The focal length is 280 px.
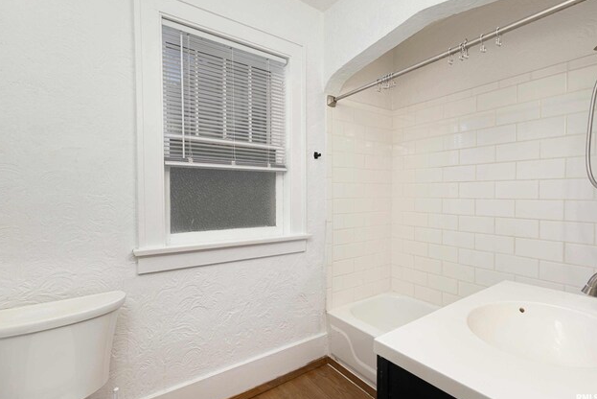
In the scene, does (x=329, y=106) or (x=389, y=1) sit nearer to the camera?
(x=389, y=1)

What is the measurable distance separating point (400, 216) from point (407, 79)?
3.74ft

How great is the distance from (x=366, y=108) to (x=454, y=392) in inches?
77.5

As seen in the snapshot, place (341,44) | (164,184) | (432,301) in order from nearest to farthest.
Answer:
(164,184), (341,44), (432,301)

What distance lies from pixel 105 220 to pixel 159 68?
0.77 meters

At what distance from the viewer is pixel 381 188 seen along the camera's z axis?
2335 millimetres

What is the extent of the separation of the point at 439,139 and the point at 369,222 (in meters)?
0.82

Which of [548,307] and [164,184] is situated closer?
[548,307]

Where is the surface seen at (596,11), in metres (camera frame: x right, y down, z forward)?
(1.53, -0.97, 1.40)

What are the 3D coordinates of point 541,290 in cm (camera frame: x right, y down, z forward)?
(105, 39, 118)

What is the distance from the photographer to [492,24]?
177cm

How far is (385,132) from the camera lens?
92.4 inches

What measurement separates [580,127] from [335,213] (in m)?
1.44

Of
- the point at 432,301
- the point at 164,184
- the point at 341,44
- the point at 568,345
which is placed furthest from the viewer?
the point at 432,301

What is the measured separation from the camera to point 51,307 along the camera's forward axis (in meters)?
1.10

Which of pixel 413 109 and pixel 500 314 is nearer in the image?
pixel 500 314

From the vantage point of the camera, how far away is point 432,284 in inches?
84.3

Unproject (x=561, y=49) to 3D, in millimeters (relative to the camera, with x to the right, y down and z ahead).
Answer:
(1455, -830, 1516)

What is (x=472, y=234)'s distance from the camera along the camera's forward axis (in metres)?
1.90

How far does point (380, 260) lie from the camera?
92.6 inches

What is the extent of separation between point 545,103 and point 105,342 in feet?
8.25

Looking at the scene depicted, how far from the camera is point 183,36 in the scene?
1.46 m

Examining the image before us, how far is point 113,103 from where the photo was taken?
127 cm
